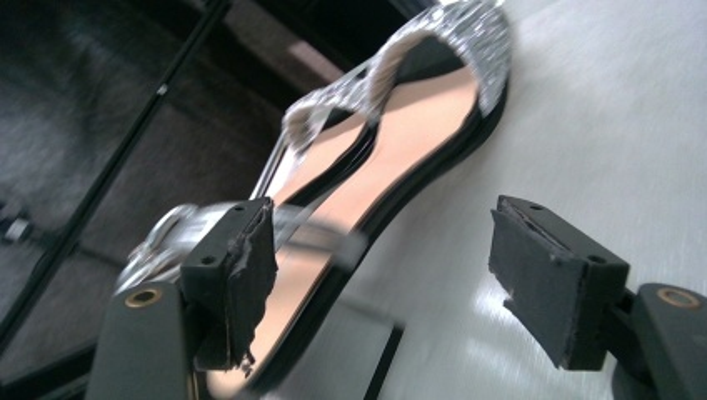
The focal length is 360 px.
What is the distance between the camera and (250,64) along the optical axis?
1.366 metres

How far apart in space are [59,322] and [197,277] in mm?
1272

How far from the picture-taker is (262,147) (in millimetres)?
1364

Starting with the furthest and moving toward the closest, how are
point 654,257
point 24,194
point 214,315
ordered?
point 24,194, point 654,257, point 214,315

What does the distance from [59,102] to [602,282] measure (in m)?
1.343

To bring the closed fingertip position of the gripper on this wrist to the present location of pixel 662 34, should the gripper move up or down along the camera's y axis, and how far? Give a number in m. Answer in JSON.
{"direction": "up", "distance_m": 0.065}

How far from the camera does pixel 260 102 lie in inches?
54.24

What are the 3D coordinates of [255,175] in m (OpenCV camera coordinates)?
(-0.358, -0.088, 1.341)

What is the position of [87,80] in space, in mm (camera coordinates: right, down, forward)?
(-787, -353, 1066)

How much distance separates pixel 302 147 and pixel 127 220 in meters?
1.038

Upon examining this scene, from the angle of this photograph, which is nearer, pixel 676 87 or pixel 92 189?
pixel 676 87

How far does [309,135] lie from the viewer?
30.3 centimetres

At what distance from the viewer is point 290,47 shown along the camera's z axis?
143.6 centimetres

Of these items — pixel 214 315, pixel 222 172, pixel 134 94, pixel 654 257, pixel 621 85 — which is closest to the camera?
pixel 214 315

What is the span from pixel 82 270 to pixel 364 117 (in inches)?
45.25

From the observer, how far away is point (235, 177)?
1296 millimetres

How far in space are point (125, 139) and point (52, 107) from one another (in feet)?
0.661

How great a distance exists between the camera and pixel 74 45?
3.459ft

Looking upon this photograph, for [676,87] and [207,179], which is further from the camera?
[207,179]

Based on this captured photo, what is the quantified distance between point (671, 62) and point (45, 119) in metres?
1.335

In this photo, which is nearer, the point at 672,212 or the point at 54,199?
the point at 672,212

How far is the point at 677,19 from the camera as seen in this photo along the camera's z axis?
126 millimetres

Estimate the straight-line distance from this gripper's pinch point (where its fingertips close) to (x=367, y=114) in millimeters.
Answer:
156

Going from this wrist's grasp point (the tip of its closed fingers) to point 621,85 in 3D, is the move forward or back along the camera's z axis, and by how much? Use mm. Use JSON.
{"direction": "forward", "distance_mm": 20}

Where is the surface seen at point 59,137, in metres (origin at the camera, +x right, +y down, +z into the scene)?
(-0.839, -0.178, 1.027)

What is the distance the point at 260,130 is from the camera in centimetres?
136.7

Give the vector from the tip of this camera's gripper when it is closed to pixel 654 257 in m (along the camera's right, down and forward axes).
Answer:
(0.078, 0.010, -0.009)
